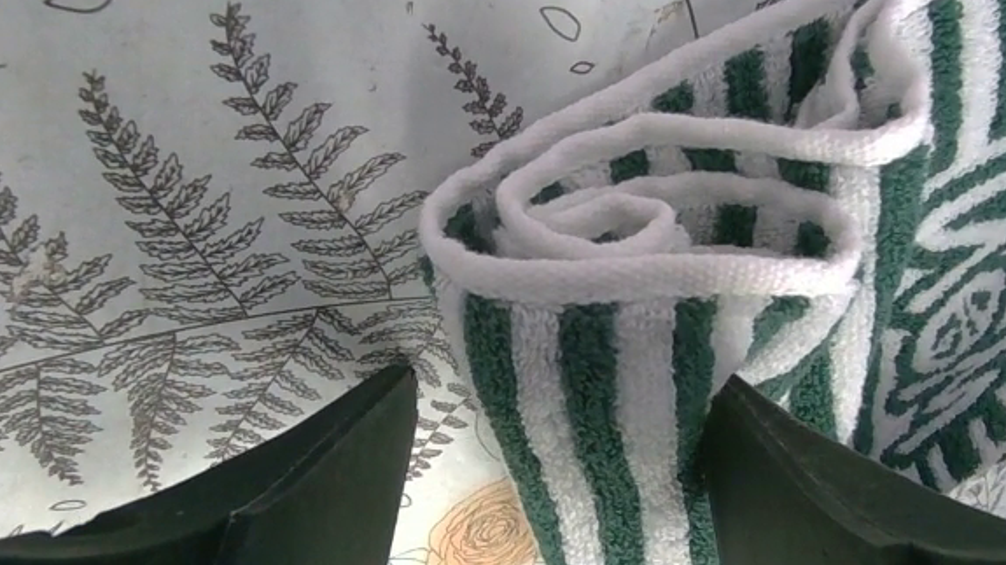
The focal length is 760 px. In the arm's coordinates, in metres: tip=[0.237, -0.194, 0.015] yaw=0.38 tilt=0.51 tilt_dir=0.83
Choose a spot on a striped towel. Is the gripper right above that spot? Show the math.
Striped towel: pixel (968, 296)
Going straight down, the gripper lands at: (553, 380)
Error right in the picture ≈ 0.115 m
Error up in the picture ≈ -0.014 m (measured parallel to the ground, though from here the point appears above the landing spot)
Picture right, in the arm's axes = (cos(yaw), sin(yaw)) = (cos(0.38), sin(0.38)) = (0.929, 0.371)
Picture up, in the arm's axes = (-sin(yaw), cos(yaw)) = (-0.371, 0.929)
Move = error right × picture right + error up × picture up = 0.115 × (0.929, 0.371) + (-0.014) × (-0.371, 0.929) = (0.112, 0.030) m
Target = tip + move = (0.237, -0.194) + (0.112, 0.030) = (0.349, -0.164) m
Length of the move = √(0.112² + 0.030²) = 0.116 m
Lined up (within 0.02 m)? 0.116 ≥ 0.02, so no
